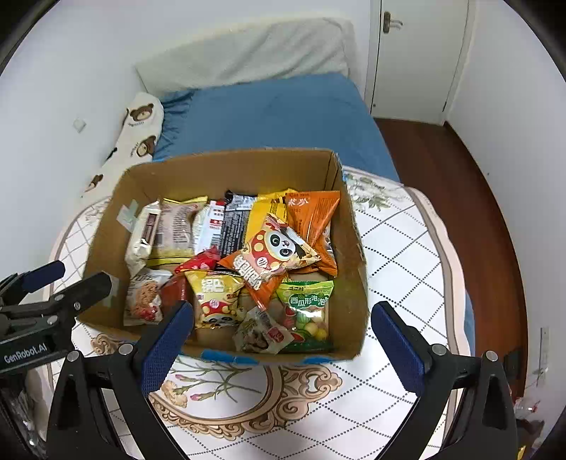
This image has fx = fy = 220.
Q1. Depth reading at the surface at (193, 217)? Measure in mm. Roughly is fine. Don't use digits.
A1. Three hundred twenty-nine millimetres.

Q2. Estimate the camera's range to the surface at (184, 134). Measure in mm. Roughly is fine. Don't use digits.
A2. One thousand thirty-four millimetres.

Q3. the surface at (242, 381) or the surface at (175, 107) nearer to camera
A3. The surface at (242, 381).

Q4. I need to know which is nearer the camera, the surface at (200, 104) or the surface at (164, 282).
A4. The surface at (164, 282).

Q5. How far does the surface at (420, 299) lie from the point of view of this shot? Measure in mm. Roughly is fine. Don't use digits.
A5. Two hundred sixty-three millimetres.

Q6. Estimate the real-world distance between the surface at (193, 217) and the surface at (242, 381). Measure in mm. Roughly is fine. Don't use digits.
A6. Two hundred fifty-five millimetres.

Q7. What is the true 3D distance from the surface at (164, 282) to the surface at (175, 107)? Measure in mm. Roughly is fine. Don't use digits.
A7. One thousand four hundred twenty-nine millimetres.

